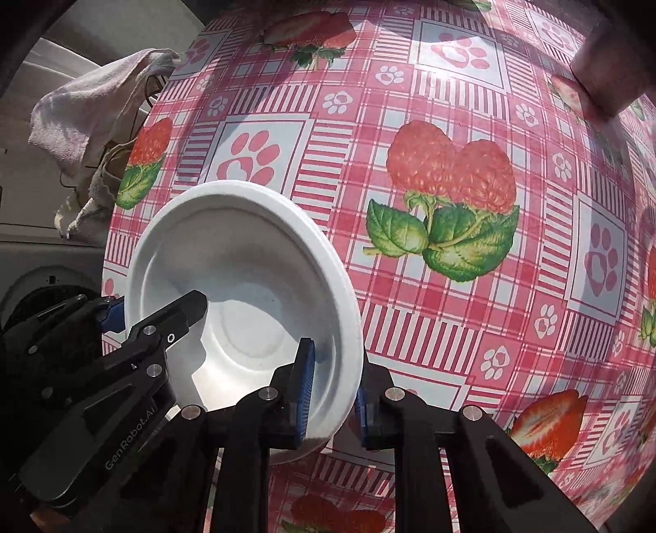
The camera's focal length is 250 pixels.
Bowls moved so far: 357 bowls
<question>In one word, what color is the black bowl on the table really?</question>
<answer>White</answer>
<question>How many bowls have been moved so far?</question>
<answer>357 bowls</answer>
<question>Can you tell how far the spot at pixel [158, 112] is from the camera?</question>
<answer>14.9 cm</answer>
<question>Camera-to-bowl @ [242, 287] range?</question>
<answer>13.2 cm</answer>
<question>What's the distance to the spot at pixel [137, 299] from the camera position?</question>
<answer>12.0 cm</answer>
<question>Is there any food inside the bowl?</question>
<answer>No, it's empty.</answer>
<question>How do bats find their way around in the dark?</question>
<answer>Most bats make high-pitched sounds and listen for the echoes.</answer>
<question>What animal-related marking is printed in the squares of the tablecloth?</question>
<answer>Paw prints</answer>
